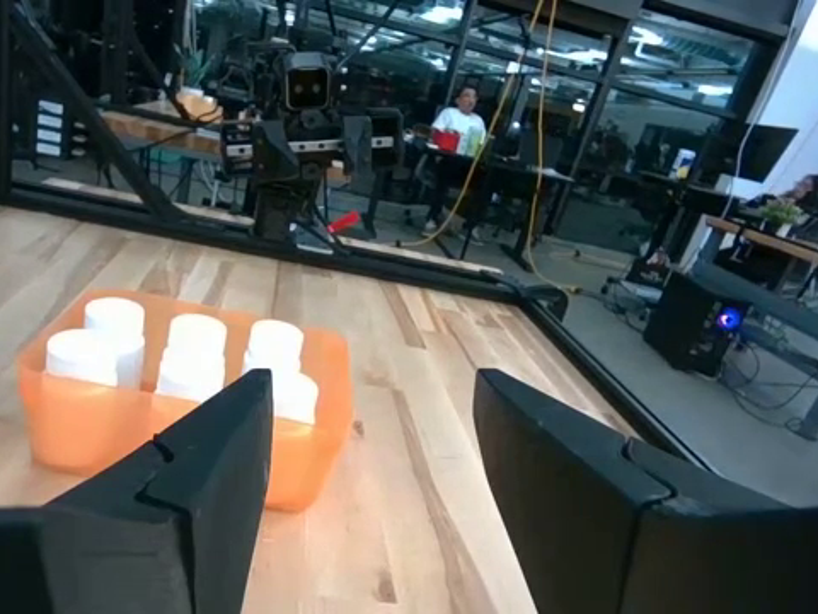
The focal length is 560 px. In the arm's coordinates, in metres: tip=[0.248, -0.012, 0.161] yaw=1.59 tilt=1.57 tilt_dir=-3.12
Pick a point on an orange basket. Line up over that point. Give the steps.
Orange basket: pixel (92, 420)
Spot straight below the gripper: below the picture
Offset right in the picture ≈ -0.117 m
Offset up in the picture ≈ 0.157 m
Picture right, in the arm's axes = (cos(yaw), sin(yaw)) = (cos(1.59), sin(1.59)) = (-0.019, 1.000)
Picture up, in the arm's axes = (-sin(yaw), cos(yaw)) = (-1.000, -0.019)
Move = offset right * picture right + offset up * picture up = -0.117 * (-0.019, 1.000) + 0.157 * (-1.000, -0.019) = (-0.155, -0.120) m
New position = tip + move = (0.248, -0.012) + (-0.155, -0.120) = (0.093, -0.132) m
Length of the move = sqrt((-0.155)^2 + (-0.120)^2) = 0.196 m
Lined up before moving (within 0.02 m)? 0.196 >= 0.02, so no
